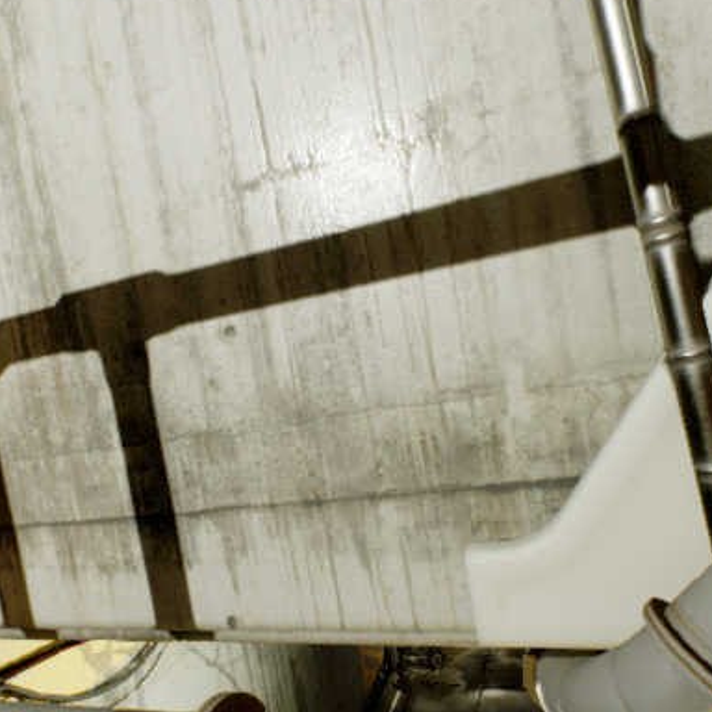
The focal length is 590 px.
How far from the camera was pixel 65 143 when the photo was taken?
2280 millimetres

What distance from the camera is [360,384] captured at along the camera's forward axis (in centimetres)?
195

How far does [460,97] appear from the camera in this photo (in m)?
1.84

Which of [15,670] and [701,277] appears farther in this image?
[15,670]

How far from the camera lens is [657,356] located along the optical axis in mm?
1694

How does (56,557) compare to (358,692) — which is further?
(358,692)

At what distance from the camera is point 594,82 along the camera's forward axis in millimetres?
1732

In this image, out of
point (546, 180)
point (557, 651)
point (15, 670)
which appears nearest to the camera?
point (546, 180)

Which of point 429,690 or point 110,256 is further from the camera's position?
point 429,690

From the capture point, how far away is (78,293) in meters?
2.29

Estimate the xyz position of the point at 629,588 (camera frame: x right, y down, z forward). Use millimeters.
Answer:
(755, 652, 1630)

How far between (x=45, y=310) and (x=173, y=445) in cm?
78

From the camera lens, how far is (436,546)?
1.89 m

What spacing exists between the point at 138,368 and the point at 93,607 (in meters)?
1.05

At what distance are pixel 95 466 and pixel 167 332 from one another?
0.65 metres

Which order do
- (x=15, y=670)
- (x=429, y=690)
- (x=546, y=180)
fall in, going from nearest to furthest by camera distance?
(x=546, y=180) → (x=15, y=670) → (x=429, y=690)

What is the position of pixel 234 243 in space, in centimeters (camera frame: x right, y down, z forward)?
(-42, -38, 208)

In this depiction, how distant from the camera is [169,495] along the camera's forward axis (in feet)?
7.21

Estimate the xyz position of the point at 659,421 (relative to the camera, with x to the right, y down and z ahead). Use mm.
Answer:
(796, 184, 1605)

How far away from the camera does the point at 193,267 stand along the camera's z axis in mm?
2130

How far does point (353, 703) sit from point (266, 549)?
38.7 feet

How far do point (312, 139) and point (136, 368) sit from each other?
1.04 meters

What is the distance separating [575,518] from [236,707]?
1.27 m
